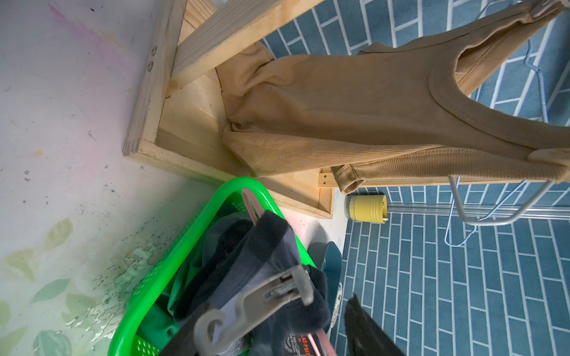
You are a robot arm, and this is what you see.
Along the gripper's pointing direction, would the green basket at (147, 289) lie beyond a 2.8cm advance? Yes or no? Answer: Yes.
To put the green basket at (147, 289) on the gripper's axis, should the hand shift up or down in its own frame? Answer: Down.
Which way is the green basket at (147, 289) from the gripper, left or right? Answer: left
